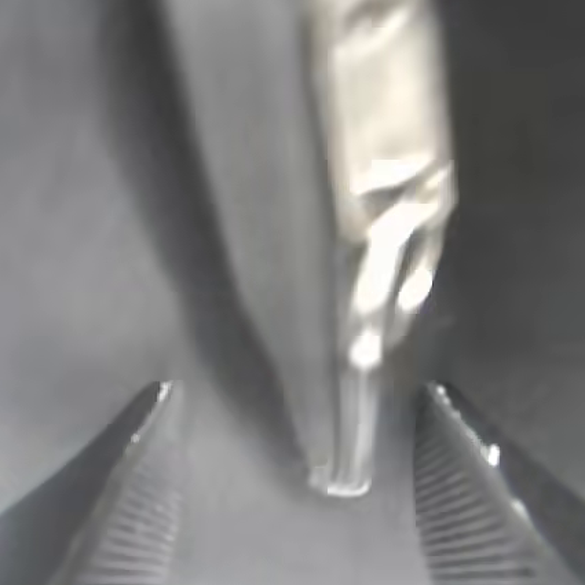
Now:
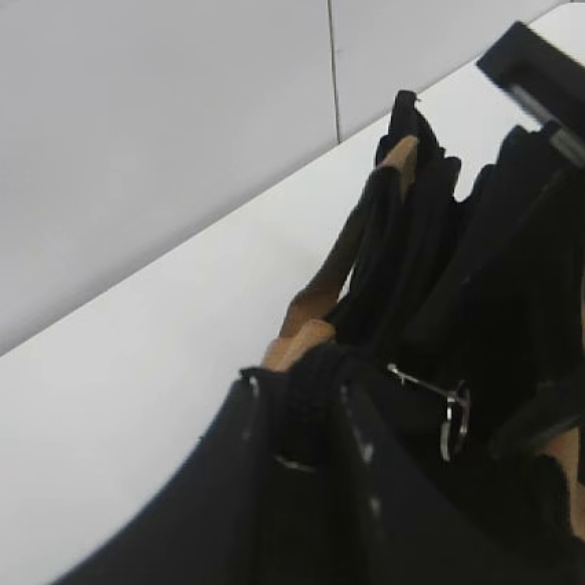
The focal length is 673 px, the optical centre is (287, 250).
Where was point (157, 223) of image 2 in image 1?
out of view
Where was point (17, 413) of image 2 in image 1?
out of view
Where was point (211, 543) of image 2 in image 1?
on the gripper
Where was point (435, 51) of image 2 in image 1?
out of view
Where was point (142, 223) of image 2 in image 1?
out of view
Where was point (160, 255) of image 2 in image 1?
out of view
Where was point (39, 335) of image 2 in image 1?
out of view
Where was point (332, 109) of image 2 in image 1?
out of view
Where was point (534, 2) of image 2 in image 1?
out of view
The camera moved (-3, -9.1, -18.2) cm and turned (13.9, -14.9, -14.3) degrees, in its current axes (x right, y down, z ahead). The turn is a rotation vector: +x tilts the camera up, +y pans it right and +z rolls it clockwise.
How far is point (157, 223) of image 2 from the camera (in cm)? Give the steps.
Match in image 1: out of view, so can't triangulate
Estimated depth: about 56.0 cm
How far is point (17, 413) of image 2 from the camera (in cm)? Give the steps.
Match in image 1: out of view, so can't triangulate
Estimated depth: about 46.4 cm
